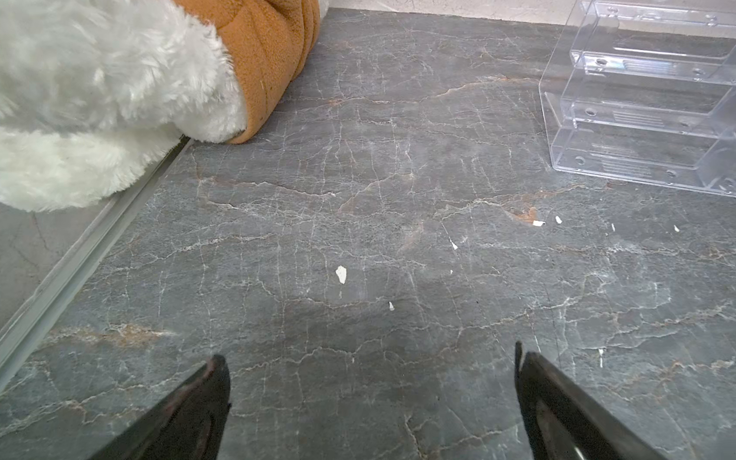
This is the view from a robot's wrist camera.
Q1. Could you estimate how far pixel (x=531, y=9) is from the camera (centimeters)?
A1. 33.0 centimeters.

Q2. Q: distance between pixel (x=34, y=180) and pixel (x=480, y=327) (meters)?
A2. 0.268 meters.

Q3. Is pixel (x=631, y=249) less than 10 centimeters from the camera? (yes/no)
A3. No.

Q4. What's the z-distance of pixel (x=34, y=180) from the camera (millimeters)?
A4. 176 millimeters.

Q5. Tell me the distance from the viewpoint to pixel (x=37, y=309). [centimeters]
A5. 17.5 centimeters.

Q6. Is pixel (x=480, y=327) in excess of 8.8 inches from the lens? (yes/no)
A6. No.

